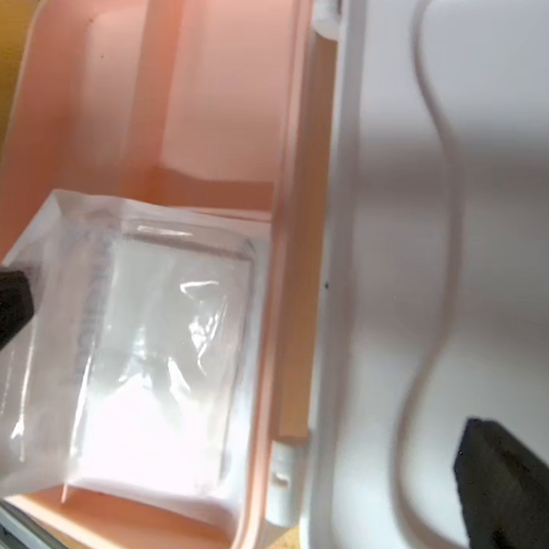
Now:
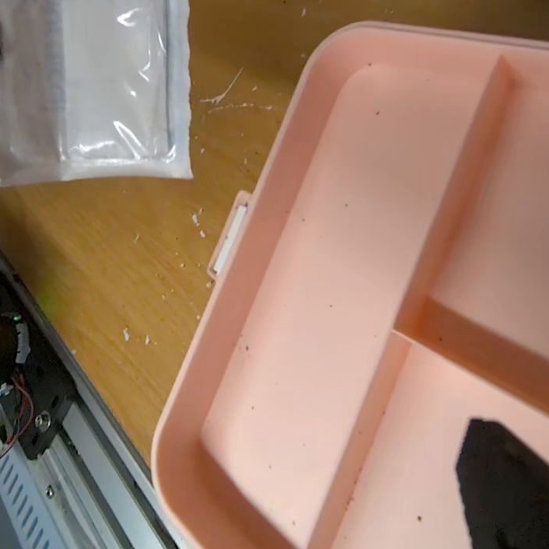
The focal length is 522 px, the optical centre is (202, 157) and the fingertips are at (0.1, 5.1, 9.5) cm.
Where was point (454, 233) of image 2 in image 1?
[164, 116]
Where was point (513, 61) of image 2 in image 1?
out of view
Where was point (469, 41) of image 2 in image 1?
out of view
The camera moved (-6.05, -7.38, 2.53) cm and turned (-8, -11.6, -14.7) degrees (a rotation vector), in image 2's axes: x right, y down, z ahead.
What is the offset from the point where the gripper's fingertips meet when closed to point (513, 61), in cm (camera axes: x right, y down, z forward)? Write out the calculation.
Match in image 1: out of view, so can't triangulate
Depth by eye ≈ 19.7 cm
Right of the camera ≈ 11.7 cm
Down from the camera ≈ -3.4 cm
From the fingertips = (right, down, depth) - fingertips = (11.7, -3.4, 19.7) - (0.1, 5.1, 9.5) = (11.6, -8.5, 10.2) cm
If I closed now, would that point be between the fingertips? no
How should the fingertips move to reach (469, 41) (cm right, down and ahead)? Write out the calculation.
Match in image 1: out of view, so can't triangulate
Depth by eye ≈ 20.4 cm
Right of the camera ≈ 10.4 cm
Down from the camera ≈ -4.2 cm
From the fingertips = (right, down, depth) - fingertips = (10.4, -4.2, 20.4) - (0.1, 5.1, 9.5) = (10.3, -9.3, 10.9) cm
If I closed now, would that point be between the fingertips? no
